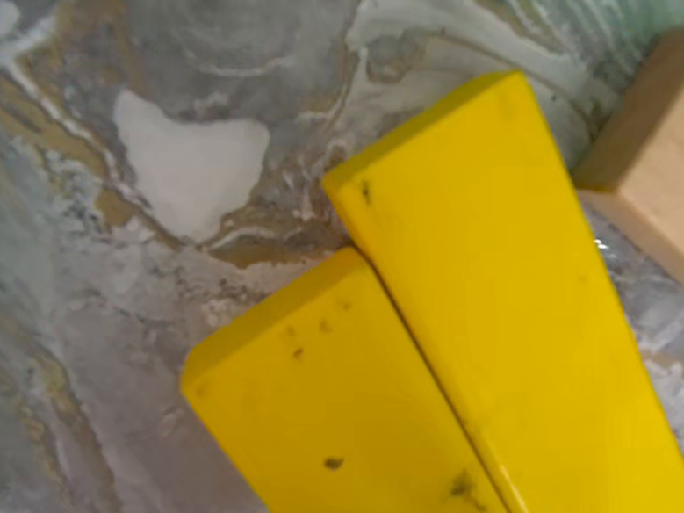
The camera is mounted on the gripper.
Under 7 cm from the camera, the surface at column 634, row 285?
Nope
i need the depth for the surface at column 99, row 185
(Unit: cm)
Around 8.6 cm
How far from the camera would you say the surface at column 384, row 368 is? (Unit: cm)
Around 8.3 cm
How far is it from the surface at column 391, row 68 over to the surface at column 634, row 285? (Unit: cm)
Around 5.7 cm
